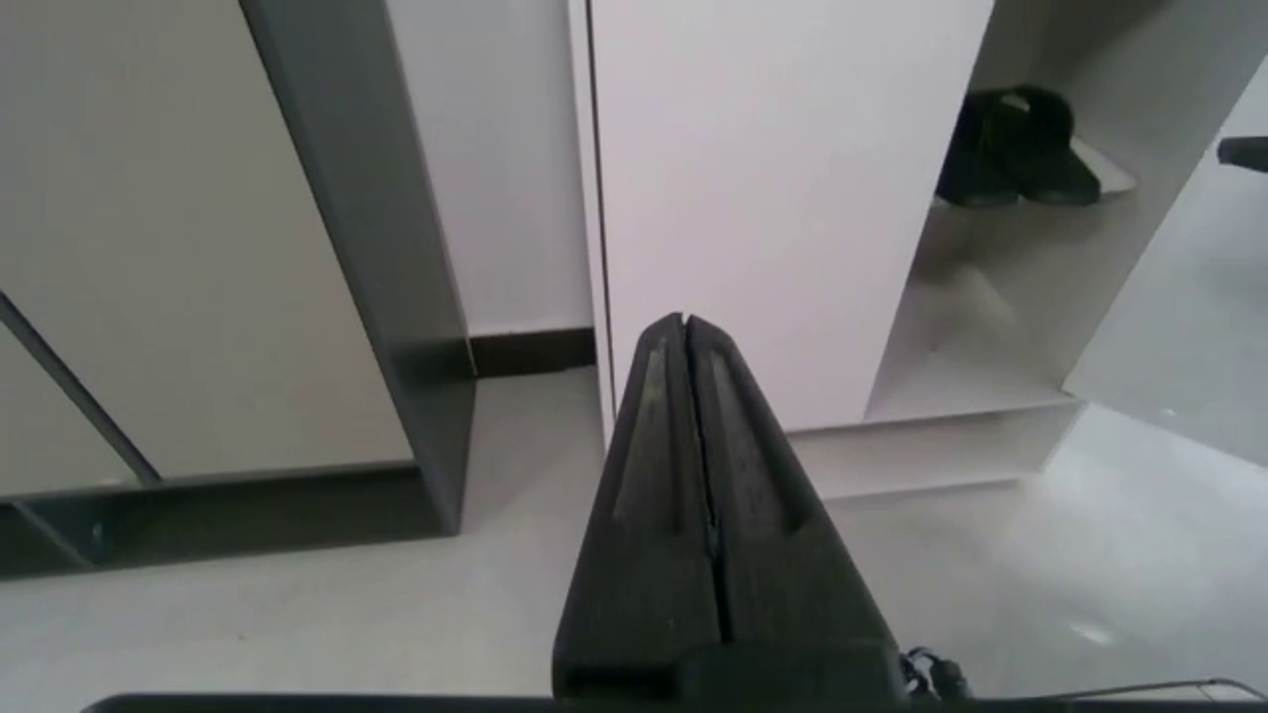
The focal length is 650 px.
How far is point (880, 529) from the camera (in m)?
0.68
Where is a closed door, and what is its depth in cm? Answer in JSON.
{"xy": [795, 199], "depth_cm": 44.5}
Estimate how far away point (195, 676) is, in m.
0.58
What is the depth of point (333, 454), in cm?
57.2
